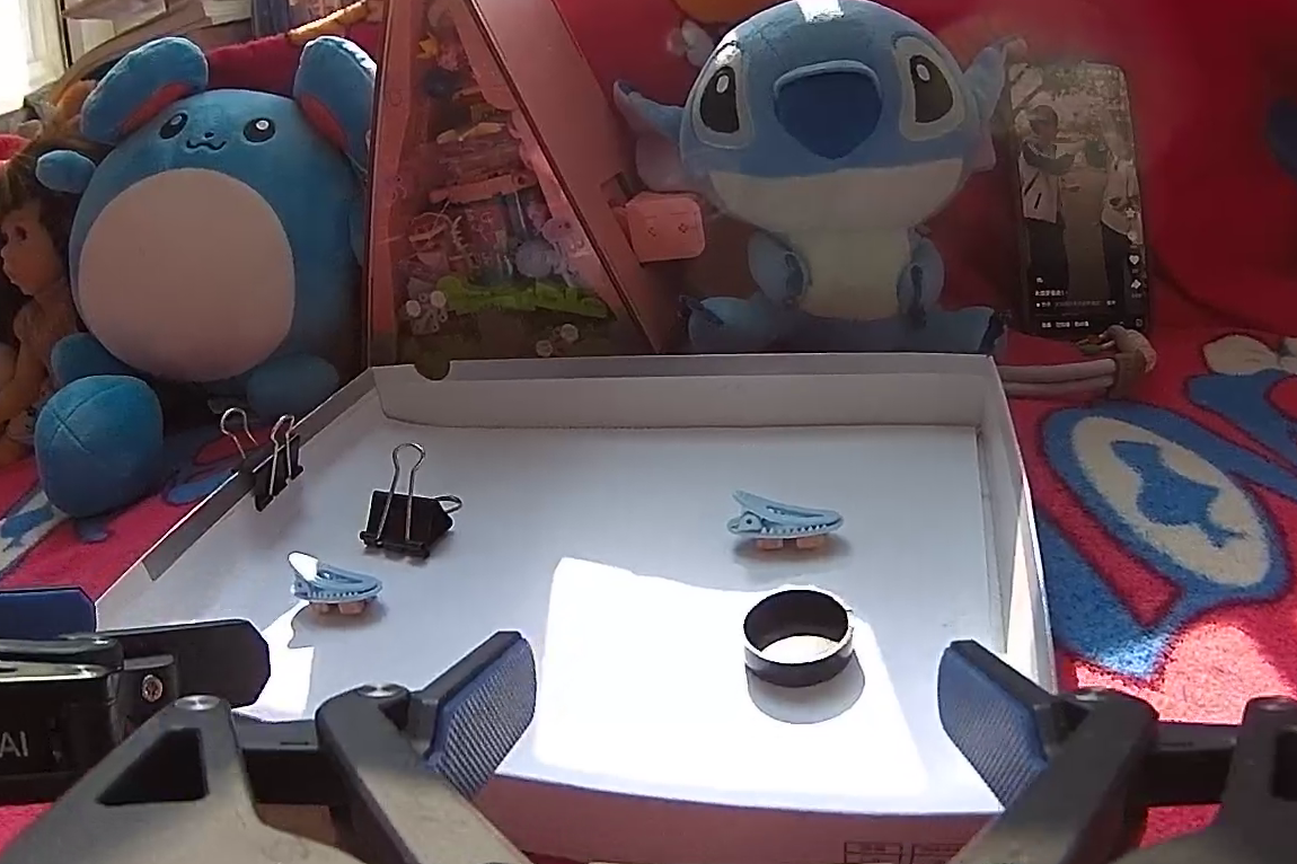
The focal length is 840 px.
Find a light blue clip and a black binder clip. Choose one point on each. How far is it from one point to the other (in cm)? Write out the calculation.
Light blue clip: pixel (769, 522), depth ≈ 28.5 cm
Black binder clip: pixel (406, 522), depth ≈ 30.0 cm
Gap in the image plane ≈ 13.6 cm
Depth gap = 30.0 - 28.5 = 1.5 cm
Distance = sqrt(gap in the image plane^2 + depth gap^2) = sqrt(13.6^2 + 1.5^2) = 13.7 cm
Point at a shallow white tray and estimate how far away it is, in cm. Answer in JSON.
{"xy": [594, 476], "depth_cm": 34.0}
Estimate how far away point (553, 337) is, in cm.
43.0
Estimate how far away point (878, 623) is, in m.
0.251
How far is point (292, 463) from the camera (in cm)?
33.2
